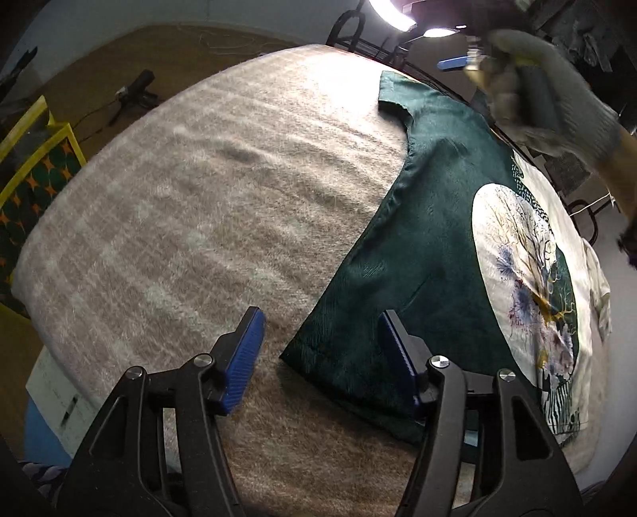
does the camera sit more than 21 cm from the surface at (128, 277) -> Nope
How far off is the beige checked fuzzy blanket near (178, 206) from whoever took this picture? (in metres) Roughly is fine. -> 0.14 m
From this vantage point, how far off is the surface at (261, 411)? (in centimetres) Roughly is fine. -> 10 cm
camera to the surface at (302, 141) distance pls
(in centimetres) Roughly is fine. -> 19 cm
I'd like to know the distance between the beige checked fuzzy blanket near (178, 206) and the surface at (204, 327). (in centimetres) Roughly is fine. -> 8 cm
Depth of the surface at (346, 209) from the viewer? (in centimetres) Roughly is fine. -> 16 cm
